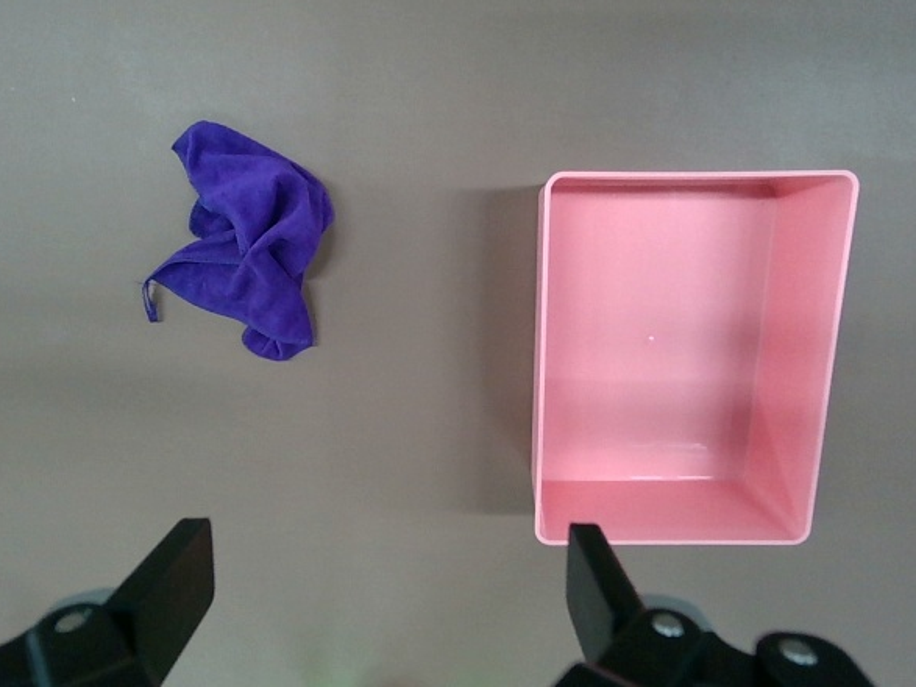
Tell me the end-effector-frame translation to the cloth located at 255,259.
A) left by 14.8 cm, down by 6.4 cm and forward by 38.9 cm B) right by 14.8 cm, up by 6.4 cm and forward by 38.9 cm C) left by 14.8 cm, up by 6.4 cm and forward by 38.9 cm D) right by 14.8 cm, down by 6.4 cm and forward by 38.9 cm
C

